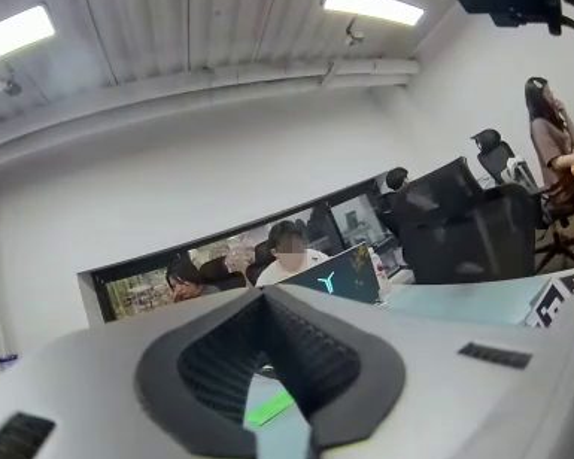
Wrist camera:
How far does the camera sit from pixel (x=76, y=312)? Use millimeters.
The depth is 1346 mm.

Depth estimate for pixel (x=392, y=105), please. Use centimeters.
Approximately 274.0 cm.

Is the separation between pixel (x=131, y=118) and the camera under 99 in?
yes

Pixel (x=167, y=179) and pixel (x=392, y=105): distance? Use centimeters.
approx 301.8 cm

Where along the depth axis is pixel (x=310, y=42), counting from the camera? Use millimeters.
About 1843 mm.

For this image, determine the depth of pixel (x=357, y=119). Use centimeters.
Looks like 264.3 cm.

